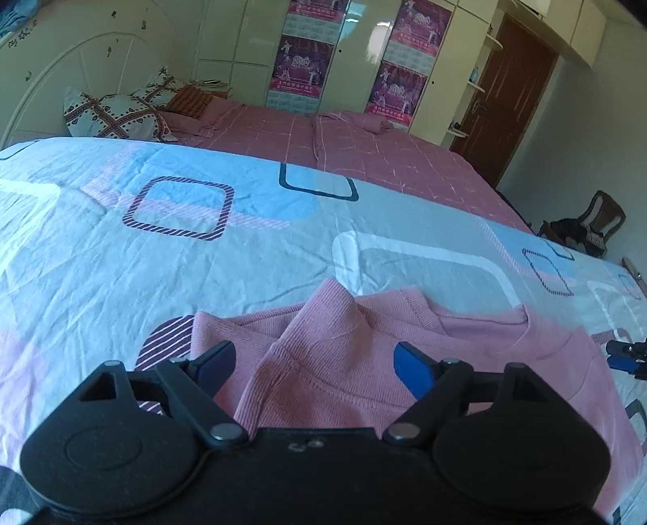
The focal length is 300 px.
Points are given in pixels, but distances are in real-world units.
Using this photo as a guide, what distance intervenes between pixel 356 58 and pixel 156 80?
140.3 cm

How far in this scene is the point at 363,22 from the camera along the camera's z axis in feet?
5.140

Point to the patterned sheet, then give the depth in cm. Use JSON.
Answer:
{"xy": [202, 250], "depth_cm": 25.1}

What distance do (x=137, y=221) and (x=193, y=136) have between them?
1020 millimetres

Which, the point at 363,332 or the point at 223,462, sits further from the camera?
the point at 363,332

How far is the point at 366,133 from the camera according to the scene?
144.4 cm

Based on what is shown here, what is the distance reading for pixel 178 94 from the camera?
1.154m

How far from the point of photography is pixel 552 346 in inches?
10.74

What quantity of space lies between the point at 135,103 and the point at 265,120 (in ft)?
2.406

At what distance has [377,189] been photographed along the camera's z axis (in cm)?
42.9

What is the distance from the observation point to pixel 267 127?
133.5 cm

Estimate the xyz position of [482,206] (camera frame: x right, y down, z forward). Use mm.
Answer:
(701, -289, 1118)

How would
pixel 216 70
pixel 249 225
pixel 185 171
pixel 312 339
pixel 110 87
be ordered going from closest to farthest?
pixel 312 339 → pixel 249 225 → pixel 185 171 → pixel 110 87 → pixel 216 70

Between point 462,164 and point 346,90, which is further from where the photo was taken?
point 346,90

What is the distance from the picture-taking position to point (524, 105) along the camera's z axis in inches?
91.37

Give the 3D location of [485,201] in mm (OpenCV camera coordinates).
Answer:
(758, -330, 1176)

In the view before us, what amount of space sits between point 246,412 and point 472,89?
3.172m

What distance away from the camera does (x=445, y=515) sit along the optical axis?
3.6 cm
